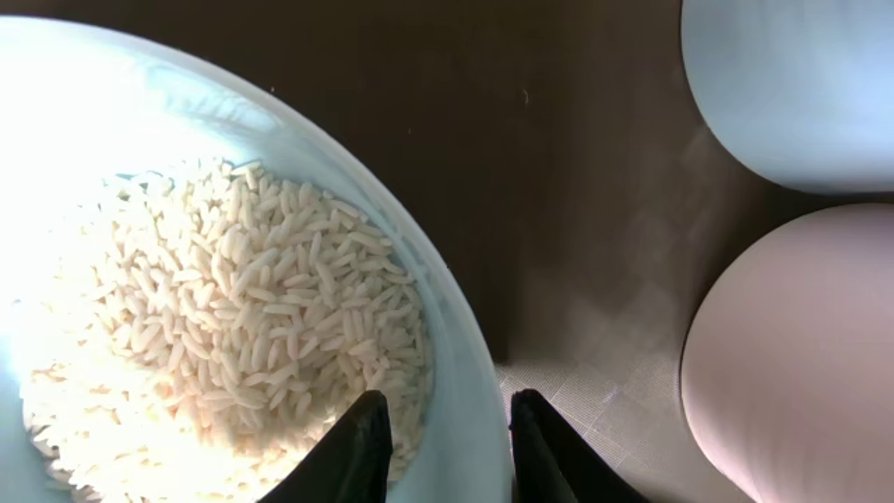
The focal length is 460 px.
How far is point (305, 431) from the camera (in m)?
0.096
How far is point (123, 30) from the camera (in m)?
0.095
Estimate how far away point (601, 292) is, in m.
0.105
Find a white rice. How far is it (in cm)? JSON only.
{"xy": [249, 320], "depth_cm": 9.2}
